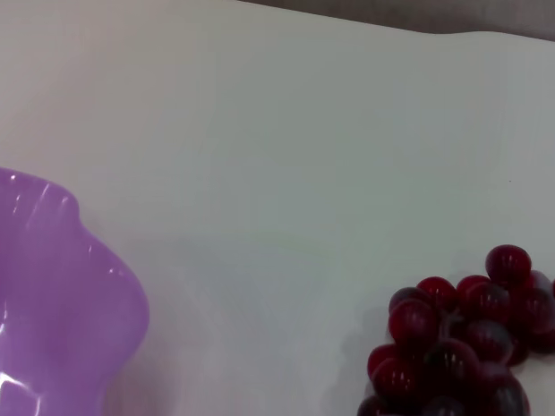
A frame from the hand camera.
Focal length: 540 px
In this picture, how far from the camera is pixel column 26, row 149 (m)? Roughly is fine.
0.35 m, roughly.
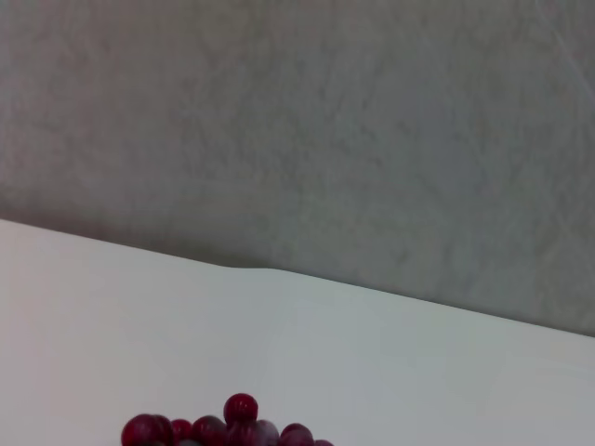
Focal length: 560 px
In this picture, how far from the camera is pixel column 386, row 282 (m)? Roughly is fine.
0.57 m, roughly.
